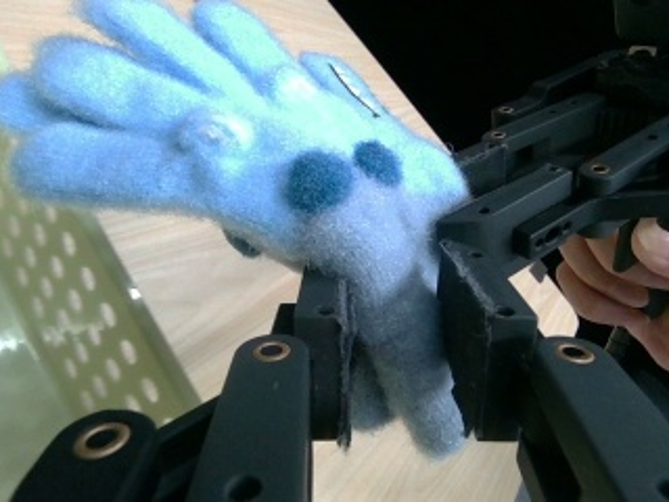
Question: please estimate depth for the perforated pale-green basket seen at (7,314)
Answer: 20.5 cm

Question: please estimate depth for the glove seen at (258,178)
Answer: 9.3 cm

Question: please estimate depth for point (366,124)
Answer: 10.9 cm

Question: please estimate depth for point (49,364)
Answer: 20.0 cm

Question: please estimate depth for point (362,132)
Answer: 10.5 cm

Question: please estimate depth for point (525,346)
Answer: 6.8 cm

